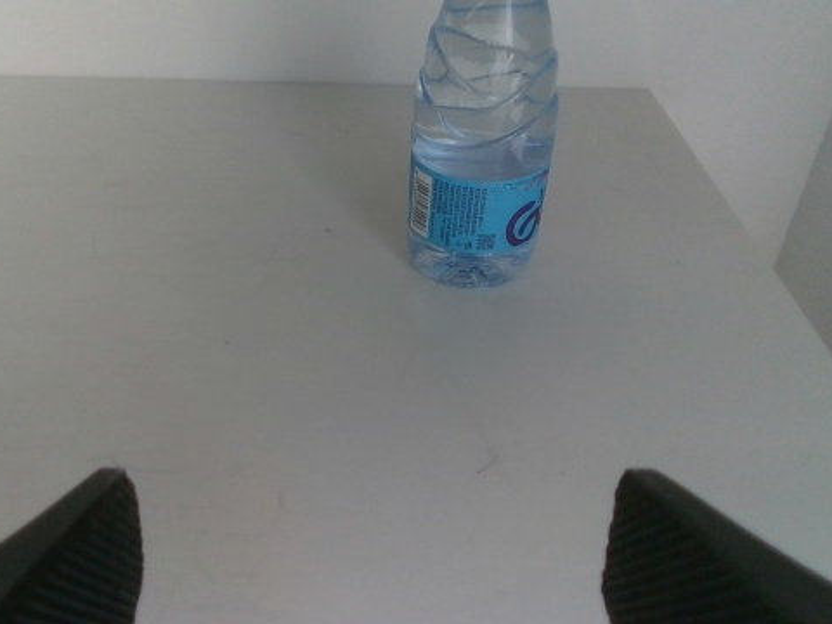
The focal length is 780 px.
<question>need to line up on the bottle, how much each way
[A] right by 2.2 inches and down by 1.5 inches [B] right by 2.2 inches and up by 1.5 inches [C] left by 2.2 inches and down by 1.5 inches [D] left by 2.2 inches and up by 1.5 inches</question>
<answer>[B] right by 2.2 inches and up by 1.5 inches</answer>
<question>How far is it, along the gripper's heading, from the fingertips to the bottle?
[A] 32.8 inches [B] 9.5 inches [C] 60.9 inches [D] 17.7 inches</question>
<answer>[B] 9.5 inches</answer>
